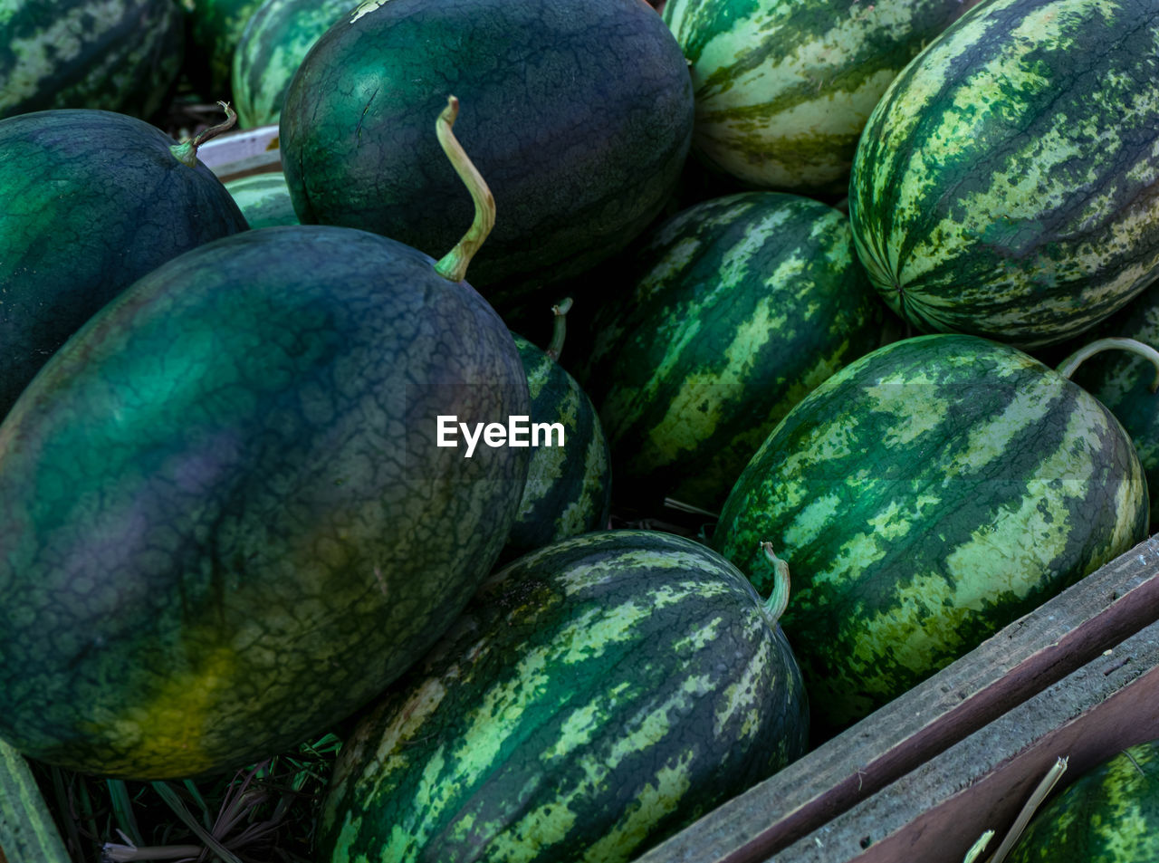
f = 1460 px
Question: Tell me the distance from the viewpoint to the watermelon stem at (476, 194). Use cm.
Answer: Looks like 68.5 cm.

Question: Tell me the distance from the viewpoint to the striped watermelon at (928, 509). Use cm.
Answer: Looks like 80.5 cm.

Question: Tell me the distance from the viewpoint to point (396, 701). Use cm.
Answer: Looks like 74.4 cm.

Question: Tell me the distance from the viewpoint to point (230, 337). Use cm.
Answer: Looks like 64.1 cm.

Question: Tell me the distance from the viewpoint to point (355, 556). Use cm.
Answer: Looks like 64.2 cm.

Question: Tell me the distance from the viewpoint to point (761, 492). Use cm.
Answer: Looks like 88.3 cm.

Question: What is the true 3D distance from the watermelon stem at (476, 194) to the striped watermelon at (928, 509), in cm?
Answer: Approximately 31.0 cm.

